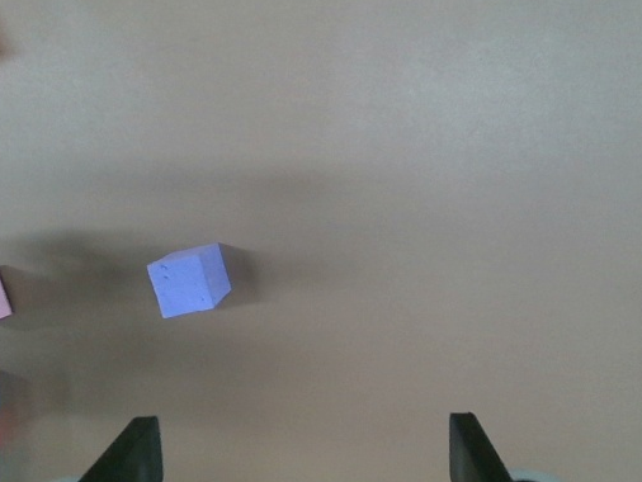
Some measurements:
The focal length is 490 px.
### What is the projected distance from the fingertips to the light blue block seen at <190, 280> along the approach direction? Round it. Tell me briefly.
Approximately 35 cm.

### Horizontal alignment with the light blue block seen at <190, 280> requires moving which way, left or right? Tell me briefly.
From what I can see, left.

